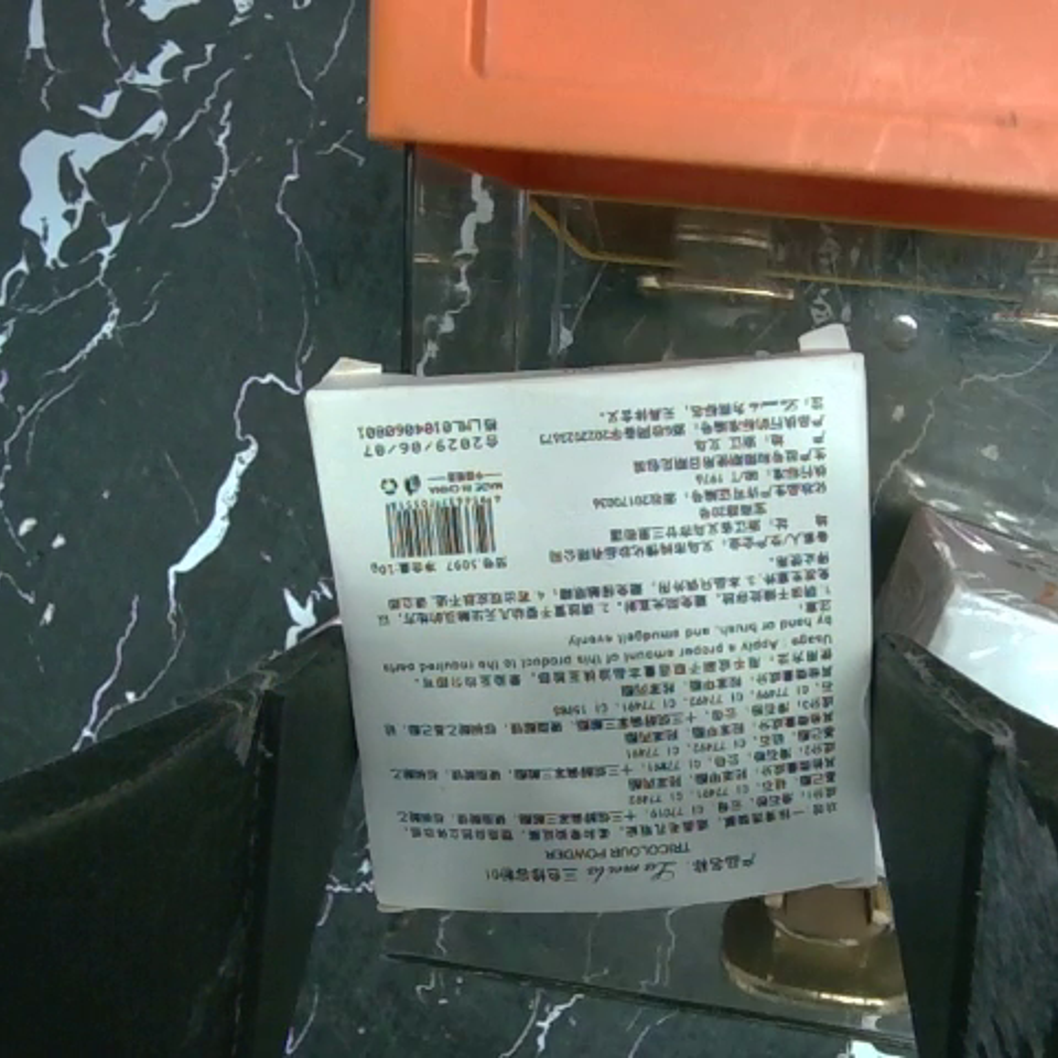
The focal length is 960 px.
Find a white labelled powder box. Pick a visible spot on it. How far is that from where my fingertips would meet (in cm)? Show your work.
Where the fingertips would meet: pixel (612, 652), depth ≈ 14.9 cm
White labelled powder box: pixel (607, 596), depth ≈ 13.1 cm
Ahead = object depth − fingertip depth = 13.1 − 14.9 = -1.8 cm
Right of the fingertips ≈ 0.0 cm
Down from the fingertips ≈ -1.0 cm
Distance = √(ahead² + right² + down²) = √((-1.8)² + 0.0² + (-1.0)²) = 2.1 cm
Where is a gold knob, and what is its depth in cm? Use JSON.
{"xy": [807, 973], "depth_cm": 17.3}
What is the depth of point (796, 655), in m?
0.14
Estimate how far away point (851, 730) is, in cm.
13.8
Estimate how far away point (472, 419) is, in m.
0.13
